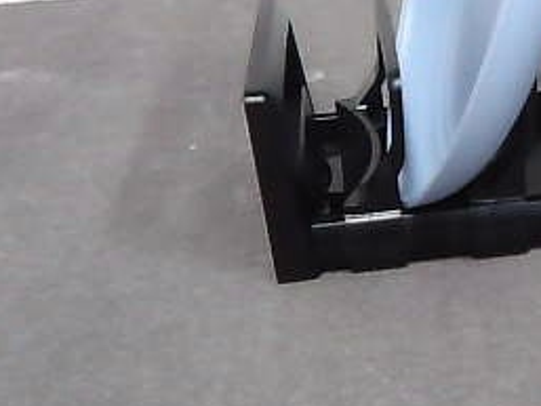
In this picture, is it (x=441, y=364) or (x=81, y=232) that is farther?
(x=81, y=232)

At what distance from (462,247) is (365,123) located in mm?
82

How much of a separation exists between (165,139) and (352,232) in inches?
6.82

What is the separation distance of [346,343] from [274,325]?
1.20 inches

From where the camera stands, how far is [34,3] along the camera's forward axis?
0.759m

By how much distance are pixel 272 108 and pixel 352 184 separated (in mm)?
77

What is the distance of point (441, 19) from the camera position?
0.467 meters

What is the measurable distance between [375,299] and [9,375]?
13.1cm

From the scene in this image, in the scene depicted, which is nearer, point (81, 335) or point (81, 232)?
point (81, 335)

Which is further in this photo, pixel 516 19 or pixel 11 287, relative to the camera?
pixel 11 287

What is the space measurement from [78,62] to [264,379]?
361 mm

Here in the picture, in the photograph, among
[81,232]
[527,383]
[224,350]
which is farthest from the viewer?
[81,232]

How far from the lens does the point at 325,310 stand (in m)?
0.358

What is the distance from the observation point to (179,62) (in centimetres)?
61.5

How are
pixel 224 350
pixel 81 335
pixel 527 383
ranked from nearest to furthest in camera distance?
pixel 527 383, pixel 224 350, pixel 81 335

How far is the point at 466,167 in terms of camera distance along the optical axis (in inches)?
13.72

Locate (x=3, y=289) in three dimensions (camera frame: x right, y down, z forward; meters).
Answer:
(-0.105, 0.035, 0.408)

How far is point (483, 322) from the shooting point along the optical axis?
33.5 centimetres

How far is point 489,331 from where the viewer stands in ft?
1.083

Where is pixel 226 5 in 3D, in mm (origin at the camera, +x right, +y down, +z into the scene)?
(-29, -139, 702)

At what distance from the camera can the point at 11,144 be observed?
53.7cm

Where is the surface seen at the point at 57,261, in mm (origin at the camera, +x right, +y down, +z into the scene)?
(-87, 25, 421)

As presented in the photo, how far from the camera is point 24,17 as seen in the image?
0.730m
